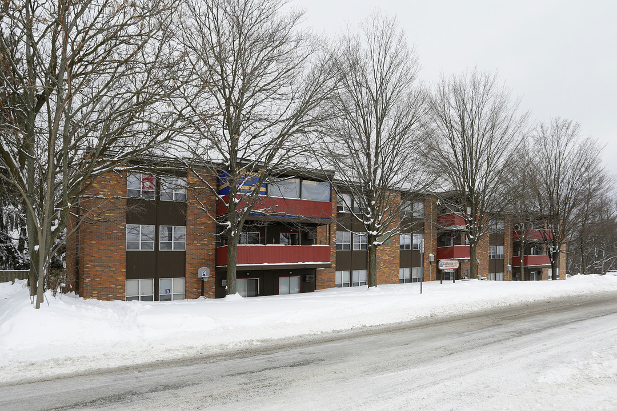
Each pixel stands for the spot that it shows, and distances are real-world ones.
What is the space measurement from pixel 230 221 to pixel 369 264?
26.5ft

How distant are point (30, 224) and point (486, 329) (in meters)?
13.2

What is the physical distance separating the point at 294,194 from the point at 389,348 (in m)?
14.1

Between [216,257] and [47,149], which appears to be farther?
[216,257]

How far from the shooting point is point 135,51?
10.4m

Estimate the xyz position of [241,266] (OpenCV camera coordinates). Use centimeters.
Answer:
(-344, 312, 2016)

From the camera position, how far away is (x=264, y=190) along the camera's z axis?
2161 cm

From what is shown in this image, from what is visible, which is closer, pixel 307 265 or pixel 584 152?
pixel 307 265

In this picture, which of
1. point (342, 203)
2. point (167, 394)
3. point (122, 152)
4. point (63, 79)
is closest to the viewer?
point (167, 394)

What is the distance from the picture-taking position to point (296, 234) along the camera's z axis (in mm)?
24859

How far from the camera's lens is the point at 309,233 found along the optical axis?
74.5 feet

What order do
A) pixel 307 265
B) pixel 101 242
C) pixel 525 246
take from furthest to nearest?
pixel 525 246
pixel 307 265
pixel 101 242

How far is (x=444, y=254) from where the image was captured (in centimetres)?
3262

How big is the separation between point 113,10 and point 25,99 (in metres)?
3.57

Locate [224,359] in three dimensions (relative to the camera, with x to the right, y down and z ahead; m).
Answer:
(-1.74, 3.21, 8.19)

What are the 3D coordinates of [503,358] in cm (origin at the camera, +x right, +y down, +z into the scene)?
(408, 322, 824)

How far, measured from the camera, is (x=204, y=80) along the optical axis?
9.99m

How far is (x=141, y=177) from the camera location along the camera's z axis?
19.4 meters

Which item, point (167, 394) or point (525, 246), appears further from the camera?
point (525, 246)

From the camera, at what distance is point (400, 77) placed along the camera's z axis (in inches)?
766

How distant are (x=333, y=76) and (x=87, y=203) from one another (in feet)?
43.2

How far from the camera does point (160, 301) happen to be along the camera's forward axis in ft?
65.0

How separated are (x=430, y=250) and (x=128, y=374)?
94.1 ft
